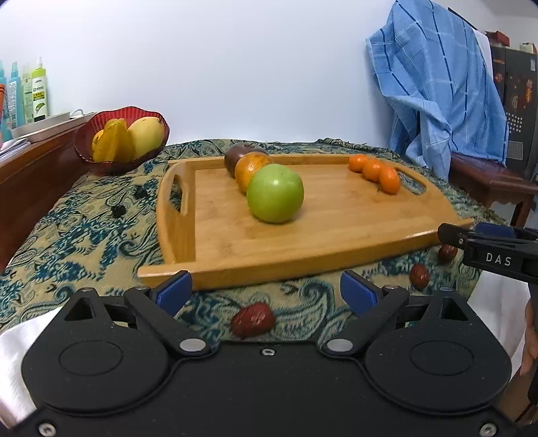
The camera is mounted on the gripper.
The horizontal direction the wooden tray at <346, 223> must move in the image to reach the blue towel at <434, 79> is right.
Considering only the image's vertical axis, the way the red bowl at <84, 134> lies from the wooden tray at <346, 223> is up.
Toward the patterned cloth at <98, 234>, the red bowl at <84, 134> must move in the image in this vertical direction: down.
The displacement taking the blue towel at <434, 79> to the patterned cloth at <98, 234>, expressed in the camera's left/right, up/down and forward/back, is 73.0 centimeters to the left, 44.9 centimeters down and 34.3 centimeters back.
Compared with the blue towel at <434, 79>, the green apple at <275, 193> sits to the left in the photo.
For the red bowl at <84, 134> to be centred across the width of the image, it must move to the right.
